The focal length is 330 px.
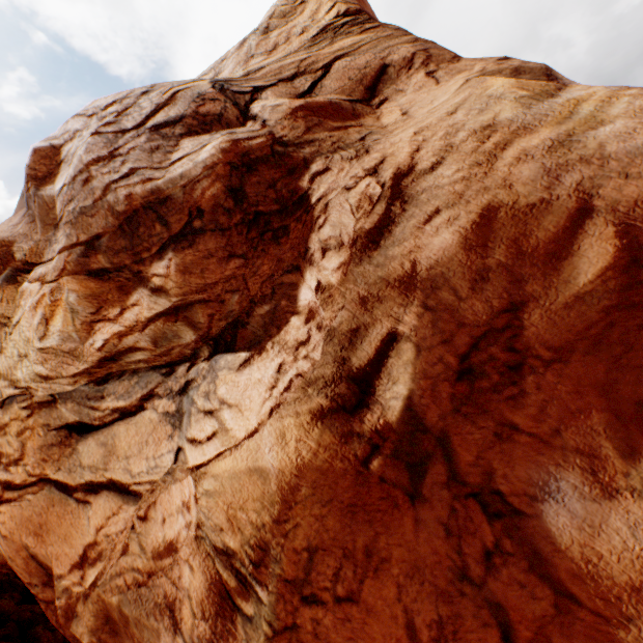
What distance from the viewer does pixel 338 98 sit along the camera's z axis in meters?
10.3

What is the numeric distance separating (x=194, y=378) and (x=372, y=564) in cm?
503

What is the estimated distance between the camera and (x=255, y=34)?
1539 centimetres

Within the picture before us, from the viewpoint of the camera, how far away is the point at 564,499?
5076 mm

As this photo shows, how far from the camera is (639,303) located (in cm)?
487

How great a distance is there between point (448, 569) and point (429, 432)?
198 centimetres

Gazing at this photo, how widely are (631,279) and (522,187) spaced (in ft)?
6.93

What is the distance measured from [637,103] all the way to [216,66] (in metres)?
16.3

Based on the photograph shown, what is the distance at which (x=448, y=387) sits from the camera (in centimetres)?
570

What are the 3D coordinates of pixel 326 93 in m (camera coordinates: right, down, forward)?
(0.15, -7.28, 10.65)

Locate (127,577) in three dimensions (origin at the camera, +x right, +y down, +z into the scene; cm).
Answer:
(-375, 493, 634)

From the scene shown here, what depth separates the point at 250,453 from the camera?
565cm

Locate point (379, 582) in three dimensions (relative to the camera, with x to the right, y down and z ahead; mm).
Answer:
(865, 3923, 4983)

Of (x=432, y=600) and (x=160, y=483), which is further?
(x=160, y=483)

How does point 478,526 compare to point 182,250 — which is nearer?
point 478,526

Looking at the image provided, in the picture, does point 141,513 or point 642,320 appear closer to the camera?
point 642,320

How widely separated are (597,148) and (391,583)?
7.44m

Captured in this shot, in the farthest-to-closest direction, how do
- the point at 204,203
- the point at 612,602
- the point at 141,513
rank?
1. the point at 204,203
2. the point at 141,513
3. the point at 612,602

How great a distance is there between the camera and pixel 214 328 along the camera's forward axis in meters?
8.08

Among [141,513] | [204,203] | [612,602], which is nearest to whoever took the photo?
[612,602]

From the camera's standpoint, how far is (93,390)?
321 inches

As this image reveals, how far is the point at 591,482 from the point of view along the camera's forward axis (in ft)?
16.5

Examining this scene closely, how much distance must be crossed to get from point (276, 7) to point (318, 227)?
54.1 feet
